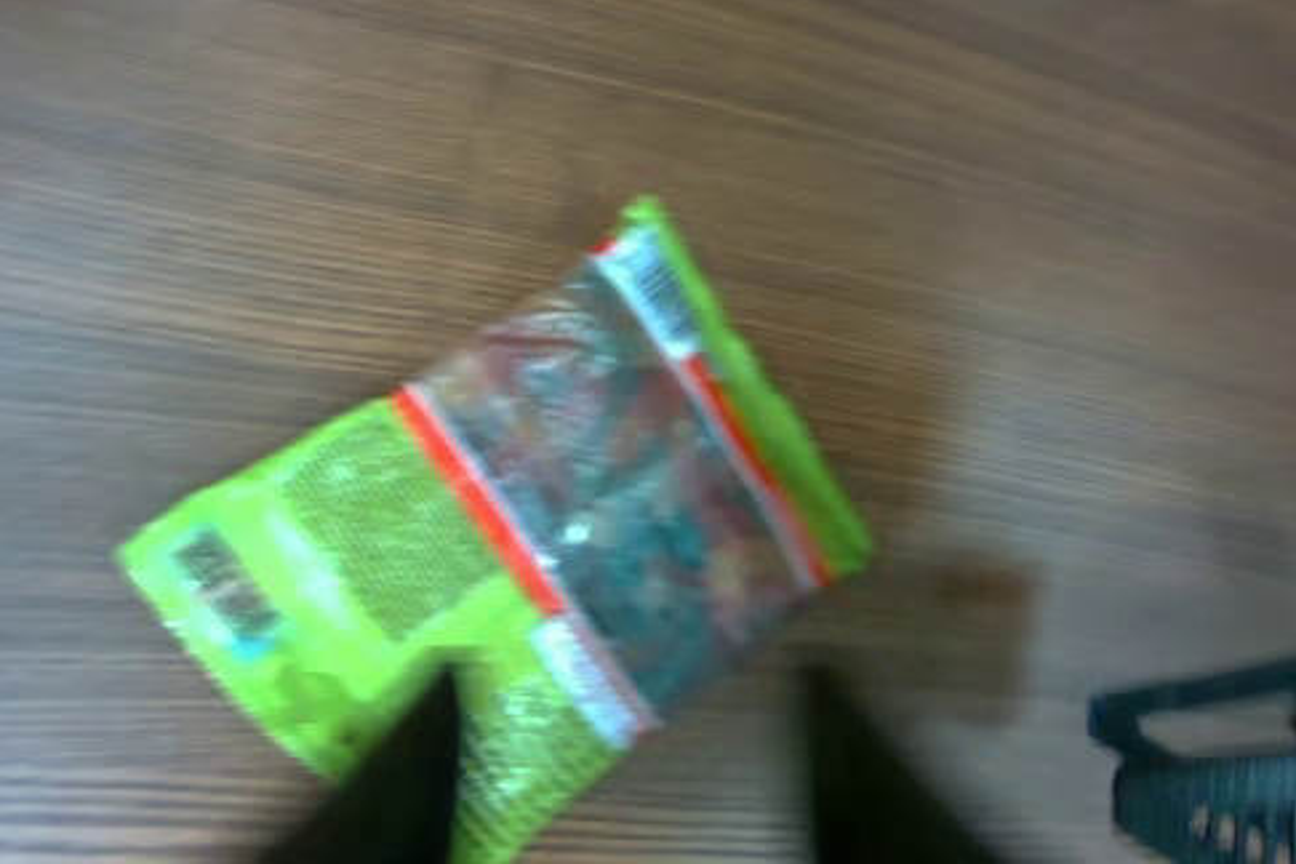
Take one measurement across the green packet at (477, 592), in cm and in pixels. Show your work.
Physical size ≈ 18.0 cm
Edge pixels: (268, 731), (777, 394)
Size in pixels = √((777 − 268)² + (731 − 394)²) = 610 px
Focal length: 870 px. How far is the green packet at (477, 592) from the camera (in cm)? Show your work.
Distance = focal length × physical size / size in pixels = 870 × 18.0 / 610 = 25.7 cm
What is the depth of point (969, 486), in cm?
31.8
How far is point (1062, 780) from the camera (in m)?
0.333
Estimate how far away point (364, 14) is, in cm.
25.4
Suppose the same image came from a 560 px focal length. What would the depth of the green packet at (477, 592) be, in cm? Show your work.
Distance = focal length × physical size / size in pixels = 560 × 18.0 / 610 = 16.5 cm
